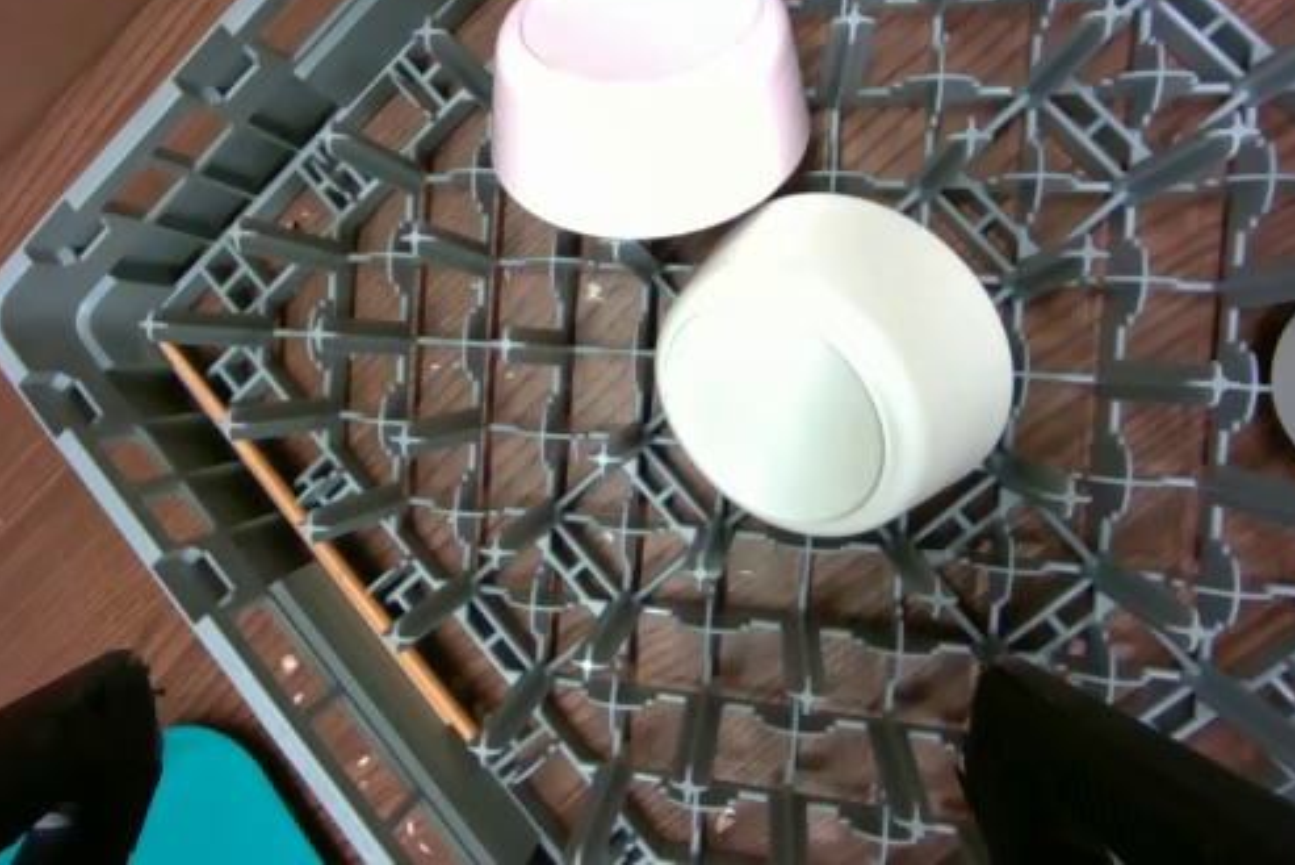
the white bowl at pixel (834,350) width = 0.108 metres
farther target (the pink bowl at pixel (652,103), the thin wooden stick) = the thin wooden stick
